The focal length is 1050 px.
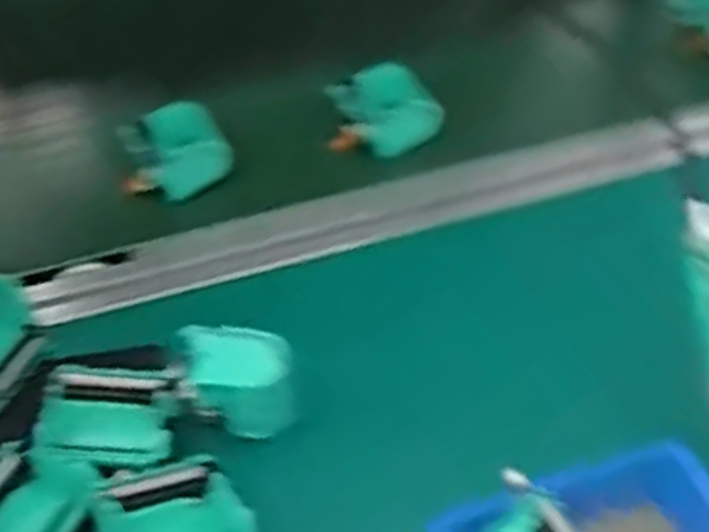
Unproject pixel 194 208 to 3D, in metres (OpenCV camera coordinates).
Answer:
(-0.119, -0.043, 0.780)

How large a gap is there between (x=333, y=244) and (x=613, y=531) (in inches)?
11.23

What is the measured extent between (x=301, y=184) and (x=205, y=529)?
0.318 m

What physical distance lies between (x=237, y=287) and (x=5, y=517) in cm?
22.4

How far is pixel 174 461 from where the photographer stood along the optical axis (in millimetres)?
588

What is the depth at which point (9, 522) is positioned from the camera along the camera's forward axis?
1.866 feet

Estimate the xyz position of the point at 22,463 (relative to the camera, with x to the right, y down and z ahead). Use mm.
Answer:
(-183, 108, 582)

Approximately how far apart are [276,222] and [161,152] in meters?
0.106

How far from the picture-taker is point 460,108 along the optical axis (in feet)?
3.260

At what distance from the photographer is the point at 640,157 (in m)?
0.793

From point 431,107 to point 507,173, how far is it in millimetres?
77

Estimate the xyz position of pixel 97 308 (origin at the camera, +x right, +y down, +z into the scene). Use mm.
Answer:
(-176, 29, 717)

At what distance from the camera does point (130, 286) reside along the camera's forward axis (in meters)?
0.728

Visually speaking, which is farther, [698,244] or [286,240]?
[286,240]

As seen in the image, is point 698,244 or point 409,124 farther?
point 409,124

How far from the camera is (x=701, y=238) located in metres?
0.609

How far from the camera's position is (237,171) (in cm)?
79.8

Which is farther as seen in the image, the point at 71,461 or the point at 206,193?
the point at 206,193

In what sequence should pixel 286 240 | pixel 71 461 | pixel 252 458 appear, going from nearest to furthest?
pixel 71 461, pixel 252 458, pixel 286 240

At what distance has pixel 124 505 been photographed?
1.851ft

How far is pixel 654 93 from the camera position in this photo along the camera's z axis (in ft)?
3.440

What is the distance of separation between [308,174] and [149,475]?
302 mm

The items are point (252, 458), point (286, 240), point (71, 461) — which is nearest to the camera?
point (71, 461)
